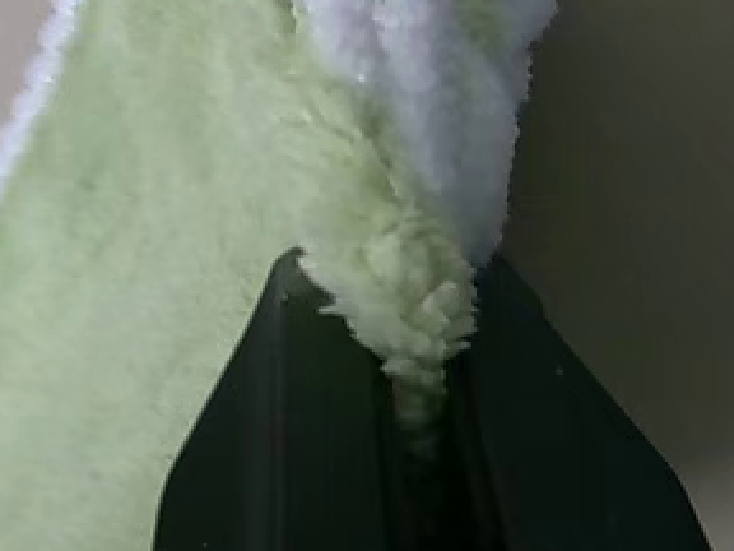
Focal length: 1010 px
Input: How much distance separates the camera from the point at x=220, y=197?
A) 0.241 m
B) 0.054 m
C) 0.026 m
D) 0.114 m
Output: D
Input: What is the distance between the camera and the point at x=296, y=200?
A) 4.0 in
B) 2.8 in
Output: B
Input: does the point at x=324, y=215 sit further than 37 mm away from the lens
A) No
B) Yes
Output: B
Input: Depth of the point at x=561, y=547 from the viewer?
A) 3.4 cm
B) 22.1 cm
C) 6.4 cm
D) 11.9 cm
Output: C
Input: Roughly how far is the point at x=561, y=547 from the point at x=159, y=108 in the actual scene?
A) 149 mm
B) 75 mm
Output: B
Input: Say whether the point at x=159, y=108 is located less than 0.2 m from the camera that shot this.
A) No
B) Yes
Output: B
